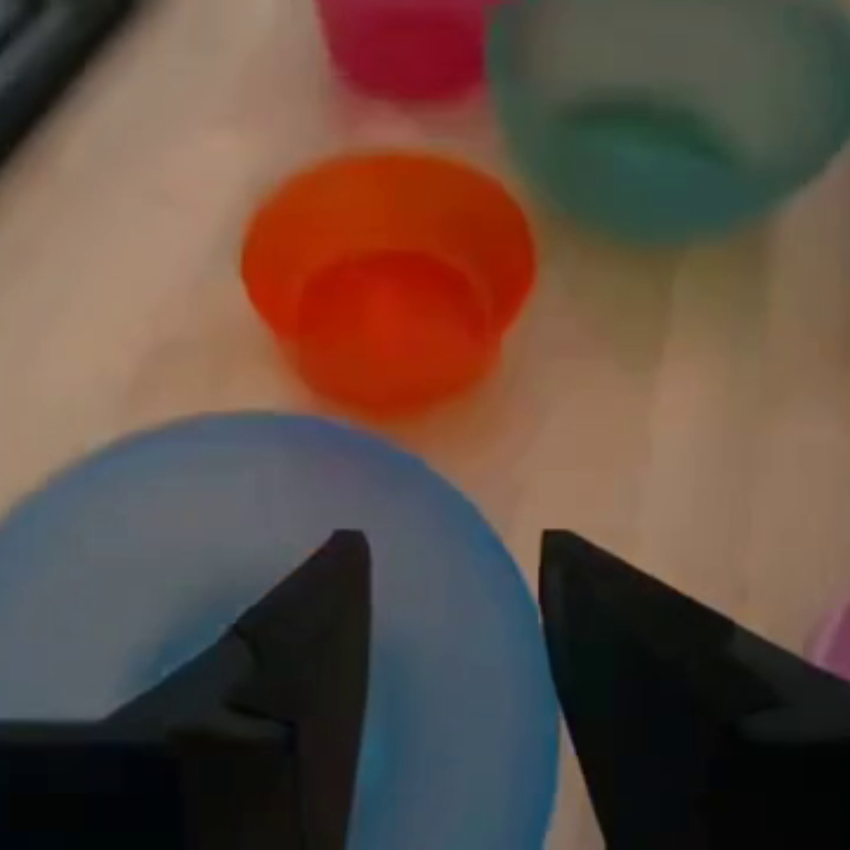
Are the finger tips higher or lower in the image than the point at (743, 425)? Lower
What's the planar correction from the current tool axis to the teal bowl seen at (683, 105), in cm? Right: 13.8 cm and up: 8.0 cm
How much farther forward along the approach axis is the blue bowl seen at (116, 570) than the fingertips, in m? Around 0.093 m
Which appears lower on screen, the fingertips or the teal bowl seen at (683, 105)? The fingertips
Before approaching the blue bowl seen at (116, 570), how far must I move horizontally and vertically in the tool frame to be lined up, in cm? Left: 8.9 cm and down: 5.5 cm
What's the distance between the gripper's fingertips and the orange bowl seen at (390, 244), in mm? Around 267 mm
